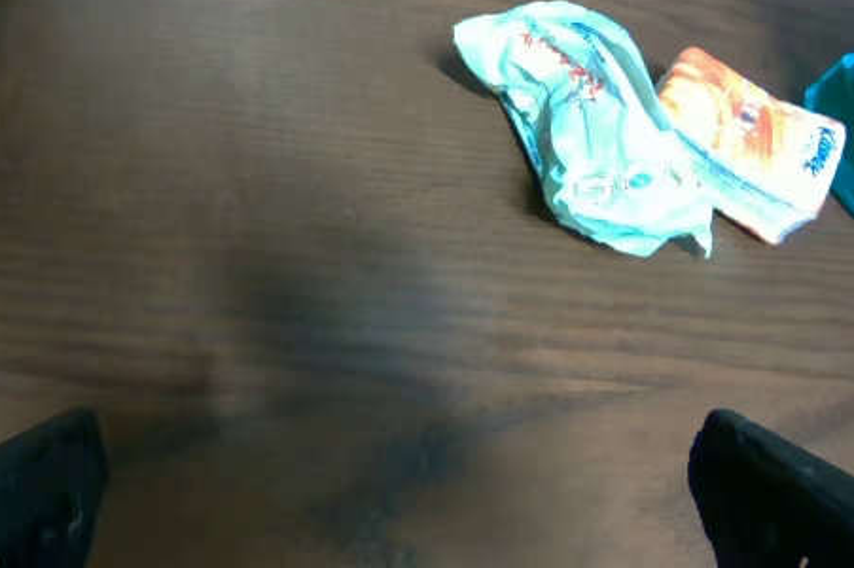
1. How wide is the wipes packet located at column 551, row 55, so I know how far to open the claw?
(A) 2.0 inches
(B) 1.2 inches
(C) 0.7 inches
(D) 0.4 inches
(A)
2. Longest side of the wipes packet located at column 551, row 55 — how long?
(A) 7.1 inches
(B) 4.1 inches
(B)
